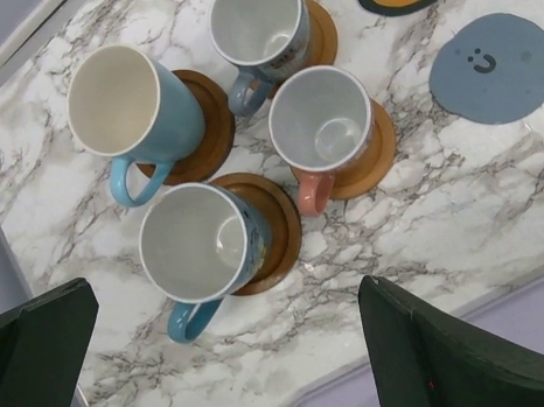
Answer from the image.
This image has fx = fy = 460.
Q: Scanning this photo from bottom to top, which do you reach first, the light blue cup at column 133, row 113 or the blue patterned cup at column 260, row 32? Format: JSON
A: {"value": "the light blue cup"}
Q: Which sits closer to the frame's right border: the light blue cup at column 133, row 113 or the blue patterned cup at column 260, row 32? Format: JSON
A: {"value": "the blue patterned cup"}
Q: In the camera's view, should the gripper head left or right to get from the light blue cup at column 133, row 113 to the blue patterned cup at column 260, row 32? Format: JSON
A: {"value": "right"}
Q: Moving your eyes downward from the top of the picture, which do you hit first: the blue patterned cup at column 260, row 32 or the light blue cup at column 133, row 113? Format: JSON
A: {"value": "the blue patterned cup"}
